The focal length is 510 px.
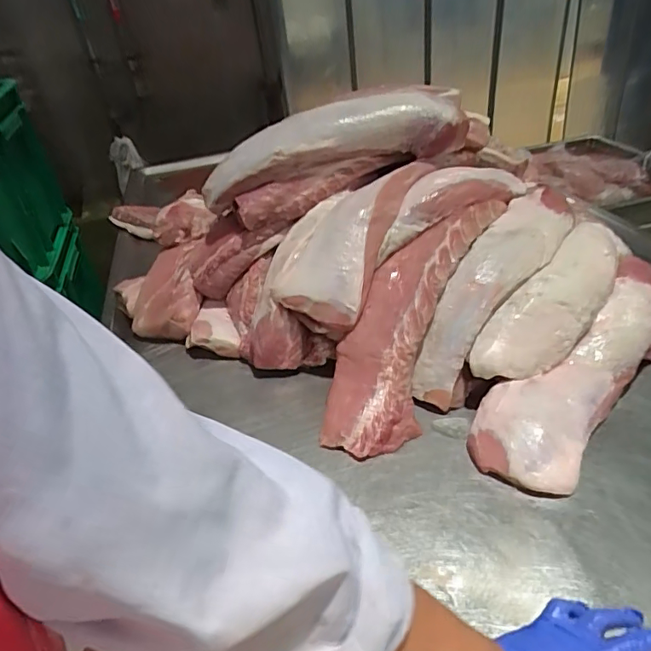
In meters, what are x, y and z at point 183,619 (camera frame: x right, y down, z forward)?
(-0.069, 0.143, 0.247)

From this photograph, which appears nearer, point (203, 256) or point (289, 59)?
point (203, 256)

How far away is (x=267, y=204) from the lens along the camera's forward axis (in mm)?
873

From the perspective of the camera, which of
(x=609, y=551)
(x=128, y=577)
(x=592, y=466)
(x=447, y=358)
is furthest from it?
(x=447, y=358)

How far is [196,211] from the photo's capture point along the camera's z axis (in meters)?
1.04

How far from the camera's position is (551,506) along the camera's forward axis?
1.999ft

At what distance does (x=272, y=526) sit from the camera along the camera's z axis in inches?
11.66

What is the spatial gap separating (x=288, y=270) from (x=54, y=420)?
24.16 inches

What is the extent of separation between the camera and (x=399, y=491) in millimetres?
646

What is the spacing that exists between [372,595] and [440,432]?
0.44m

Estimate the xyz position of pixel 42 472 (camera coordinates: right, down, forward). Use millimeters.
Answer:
(-127, 66, 230)

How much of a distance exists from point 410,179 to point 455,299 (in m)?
0.25

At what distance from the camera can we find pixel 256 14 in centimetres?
176.5

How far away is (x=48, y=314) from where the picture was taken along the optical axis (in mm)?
253

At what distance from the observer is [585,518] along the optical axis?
589 millimetres

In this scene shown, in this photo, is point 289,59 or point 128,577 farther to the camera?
point 289,59

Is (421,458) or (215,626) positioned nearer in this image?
(215,626)

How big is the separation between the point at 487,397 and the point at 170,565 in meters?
0.56

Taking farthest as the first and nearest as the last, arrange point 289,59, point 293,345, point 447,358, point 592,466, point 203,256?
point 289,59 → point 203,256 → point 293,345 → point 447,358 → point 592,466

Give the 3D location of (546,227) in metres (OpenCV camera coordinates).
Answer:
(0.354, -0.156, 0.816)

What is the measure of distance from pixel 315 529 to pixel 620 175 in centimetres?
208.7

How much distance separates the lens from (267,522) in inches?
11.63

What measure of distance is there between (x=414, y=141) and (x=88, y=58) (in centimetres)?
166.1
